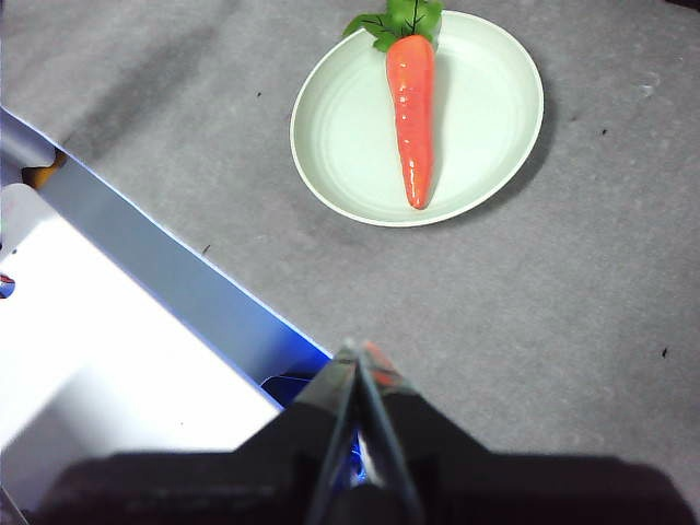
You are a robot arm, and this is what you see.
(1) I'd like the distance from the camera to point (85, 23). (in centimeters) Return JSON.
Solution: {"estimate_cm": 56.2}
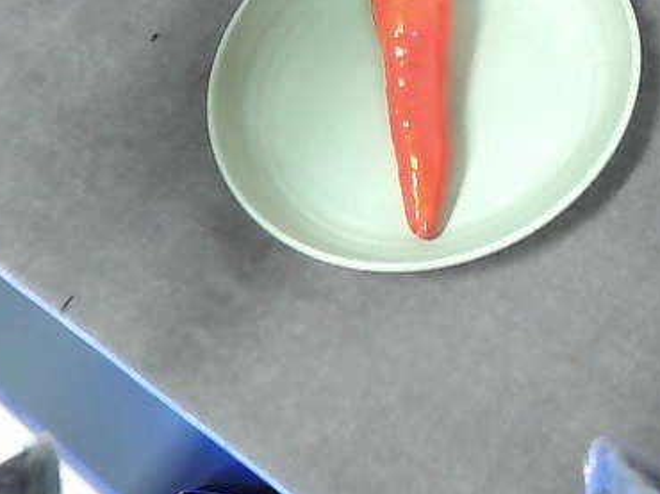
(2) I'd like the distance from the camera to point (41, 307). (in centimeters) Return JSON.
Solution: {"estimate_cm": 40.9}
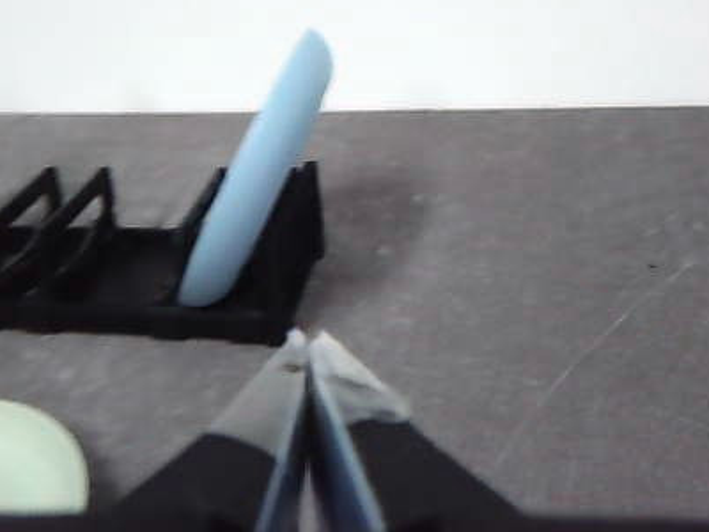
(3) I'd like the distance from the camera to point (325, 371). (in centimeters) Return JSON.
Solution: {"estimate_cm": 11.7}
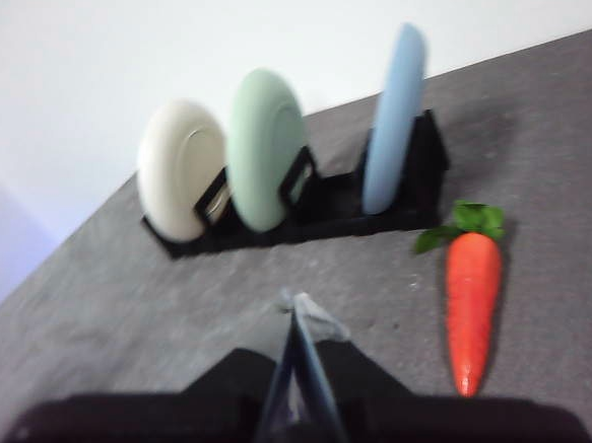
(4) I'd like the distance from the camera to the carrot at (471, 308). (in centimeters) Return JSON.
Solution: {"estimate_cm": 34.9}
